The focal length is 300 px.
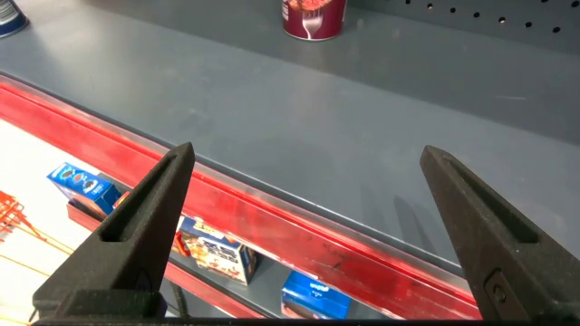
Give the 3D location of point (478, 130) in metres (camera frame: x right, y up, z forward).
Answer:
(0.140, 0.023, 0.217)

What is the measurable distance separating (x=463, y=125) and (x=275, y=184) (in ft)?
0.491

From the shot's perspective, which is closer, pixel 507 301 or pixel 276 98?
pixel 507 301

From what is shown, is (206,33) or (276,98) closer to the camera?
(276,98)

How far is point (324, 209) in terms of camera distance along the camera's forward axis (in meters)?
0.174

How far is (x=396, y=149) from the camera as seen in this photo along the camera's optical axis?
205 mm

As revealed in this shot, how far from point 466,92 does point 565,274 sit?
0.699 feet

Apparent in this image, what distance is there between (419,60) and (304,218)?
198mm

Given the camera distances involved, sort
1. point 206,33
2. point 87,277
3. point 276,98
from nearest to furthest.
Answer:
point 87,277
point 276,98
point 206,33

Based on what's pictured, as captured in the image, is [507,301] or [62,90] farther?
[62,90]

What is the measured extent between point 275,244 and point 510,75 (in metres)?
0.252

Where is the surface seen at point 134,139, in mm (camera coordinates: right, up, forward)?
(-106, 16, 204)

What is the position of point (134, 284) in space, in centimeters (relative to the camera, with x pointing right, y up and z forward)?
(-3.8, -3.0, 7.2)

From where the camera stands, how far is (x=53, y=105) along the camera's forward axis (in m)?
0.225

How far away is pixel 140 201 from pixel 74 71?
0.787 feet

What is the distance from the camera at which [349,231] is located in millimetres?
168

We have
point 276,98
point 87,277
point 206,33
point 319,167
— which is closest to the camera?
point 87,277

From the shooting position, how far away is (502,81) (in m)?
0.254

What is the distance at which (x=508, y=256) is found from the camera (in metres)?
0.074

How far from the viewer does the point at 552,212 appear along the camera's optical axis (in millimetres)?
175

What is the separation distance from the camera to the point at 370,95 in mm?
242

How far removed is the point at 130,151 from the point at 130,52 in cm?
12.4

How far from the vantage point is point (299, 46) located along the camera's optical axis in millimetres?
289
